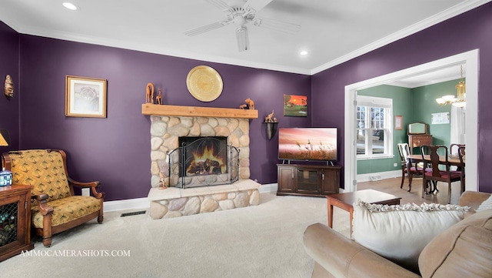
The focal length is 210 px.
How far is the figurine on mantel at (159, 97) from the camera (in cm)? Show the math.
Opposite edges: (158, 87), (159, 104)
Real size ≈ 28.4 cm
Size in pixels = sqrt((159 - 158)^2 + (104 - 87)^2) = 17 px
Distance from the camera = focal length * real size / size in pixels = 210 * 28.4 / 17 = 350.8 cm
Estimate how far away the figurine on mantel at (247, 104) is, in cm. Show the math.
Opposite edges: (239, 106), (254, 106)
Real size ≈ 30.8 cm
Size in pixels = 254 - 239 = 15 px
Distance from the camera = focal length * real size / size in pixels = 210 * 30.8 / 15 = 431.2 cm
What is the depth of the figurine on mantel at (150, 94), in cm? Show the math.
Opposite edges: (150, 82), (149, 103)
Real size ≈ 34.0 cm
Size in pixels = sqrt((150 - 149)^2 + (103 - 82)^2) = 21 px
Distance from the camera = focal length * real size / size in pixels = 210 * 34.0 / 21 = 340.0 cm
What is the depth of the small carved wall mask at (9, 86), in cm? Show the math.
Opposite edges: (8, 74), (8, 98)
Real size ≈ 30.2 cm
Size in pixels = 98 - 74 = 24 px
Distance from the camera = focal length * real size / size in pixels = 210 * 30.2 / 24 = 264.2 cm
